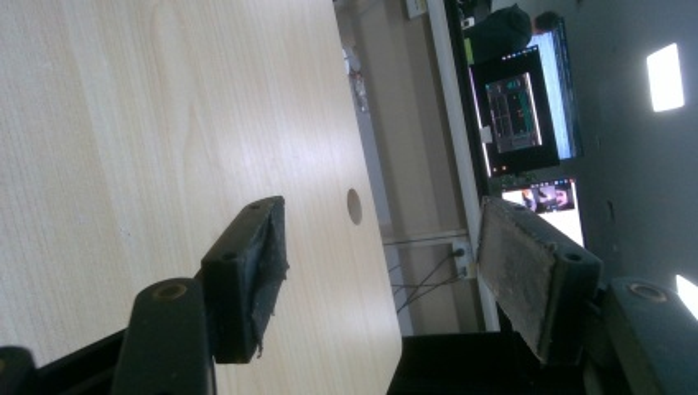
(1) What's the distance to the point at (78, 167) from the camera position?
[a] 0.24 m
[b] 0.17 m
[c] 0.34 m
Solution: [b] 0.17 m
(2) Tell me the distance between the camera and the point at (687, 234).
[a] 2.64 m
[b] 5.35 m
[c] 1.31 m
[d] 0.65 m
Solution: [a] 2.64 m
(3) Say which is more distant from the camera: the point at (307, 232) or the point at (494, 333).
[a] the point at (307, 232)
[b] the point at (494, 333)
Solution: [b] the point at (494, 333)
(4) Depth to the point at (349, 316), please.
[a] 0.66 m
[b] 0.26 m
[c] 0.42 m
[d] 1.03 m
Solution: [c] 0.42 m
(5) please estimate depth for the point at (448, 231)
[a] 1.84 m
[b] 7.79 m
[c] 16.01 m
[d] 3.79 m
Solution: [a] 1.84 m
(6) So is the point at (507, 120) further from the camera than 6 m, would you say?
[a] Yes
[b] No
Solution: [b] No
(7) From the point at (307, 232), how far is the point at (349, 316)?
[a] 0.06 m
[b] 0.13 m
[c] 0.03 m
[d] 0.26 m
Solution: [b] 0.13 m
